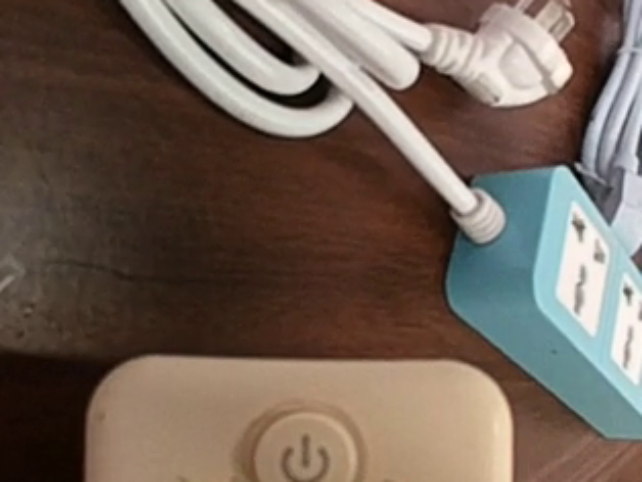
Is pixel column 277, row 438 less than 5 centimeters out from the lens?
no
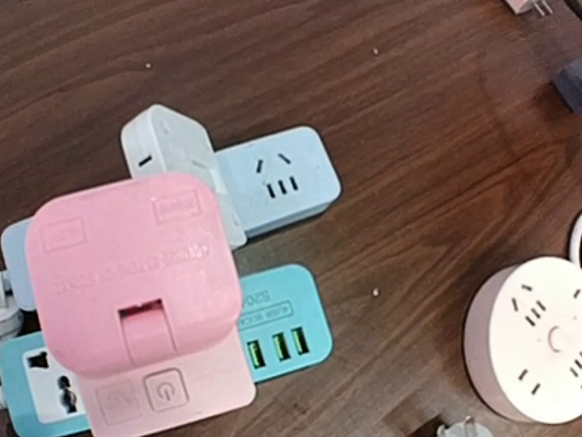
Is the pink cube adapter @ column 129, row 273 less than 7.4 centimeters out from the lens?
no
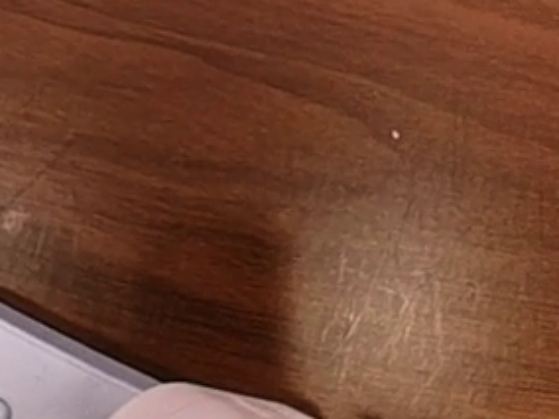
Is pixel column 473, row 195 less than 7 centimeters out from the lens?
no
